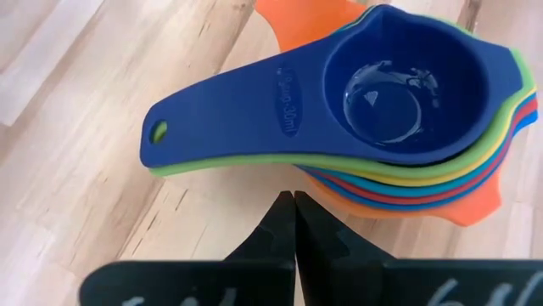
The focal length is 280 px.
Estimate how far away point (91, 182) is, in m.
0.180
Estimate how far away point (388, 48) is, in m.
0.094
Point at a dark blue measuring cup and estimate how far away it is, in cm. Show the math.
Location: (387, 93)
Edges: (188, 87), (522, 83)
Apparent size = √((522 − 188)² + (87 − 83)²) = 334 px
Real size ≈ 10.7 cm
Distance from the camera = focal length × real size ÷ apparent size = 280 × 10.7 ÷ 334 = 9.0 cm
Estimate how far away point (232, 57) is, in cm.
19.4
